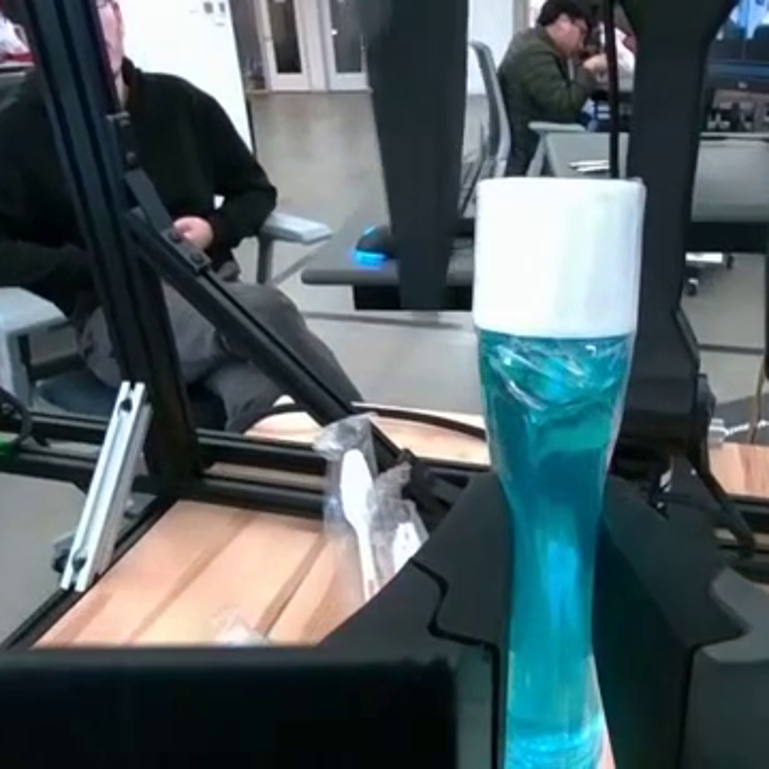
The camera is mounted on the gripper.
- For someone behind the camera facing the same way, is the blue tube at <554, 381> on their right-hand side?
1: no 2: yes
- 2: yes
- If the photo were rotated 360 degrees, which side would the white cap at <558, 225> end up on, right or left?
1: right 2: left
- 1: right
